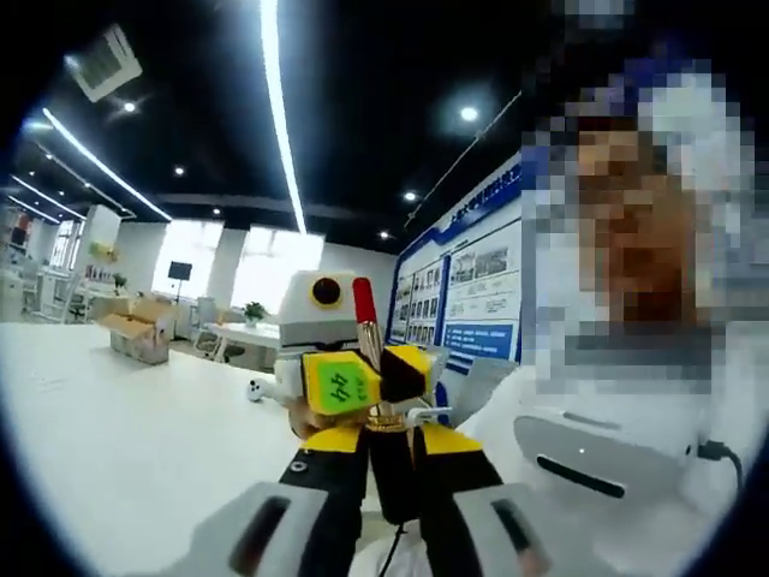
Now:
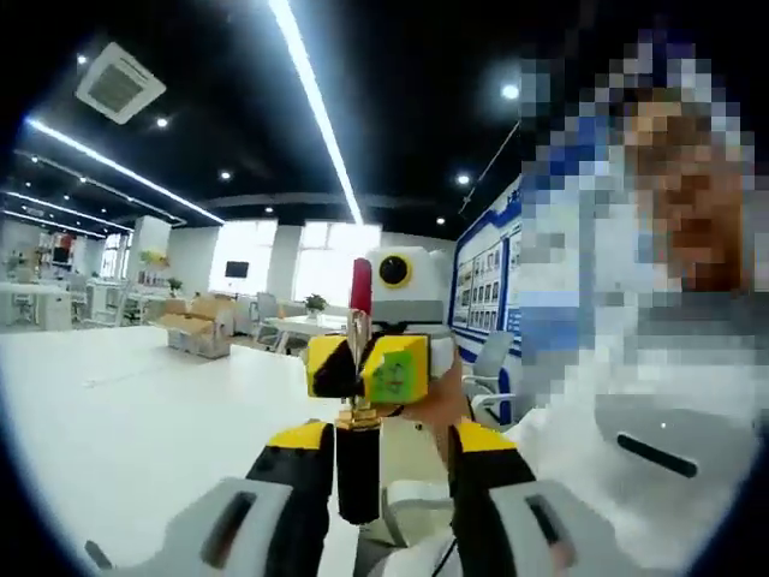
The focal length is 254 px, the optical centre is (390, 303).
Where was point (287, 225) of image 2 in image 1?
[233, 228]
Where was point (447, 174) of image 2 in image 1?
[395, 190]
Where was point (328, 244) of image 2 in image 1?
[271, 251]
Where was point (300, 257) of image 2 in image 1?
[243, 263]
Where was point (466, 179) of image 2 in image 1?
[413, 196]
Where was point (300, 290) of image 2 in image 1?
[239, 296]
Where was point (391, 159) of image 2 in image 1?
[341, 170]
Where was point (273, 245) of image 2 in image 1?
[217, 248]
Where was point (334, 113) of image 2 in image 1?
[293, 119]
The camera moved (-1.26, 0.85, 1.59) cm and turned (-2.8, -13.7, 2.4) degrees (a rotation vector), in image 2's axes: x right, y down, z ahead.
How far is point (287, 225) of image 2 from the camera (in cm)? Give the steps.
Same point in image 1: (233, 228)
Lens distortion: too large to triangulate
Estimated depth ~ 517.6 cm
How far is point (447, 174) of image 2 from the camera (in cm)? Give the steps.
Same point in image 1: (395, 190)
Lens distortion: too large to triangulate
Estimated depth ~ 331.9 cm
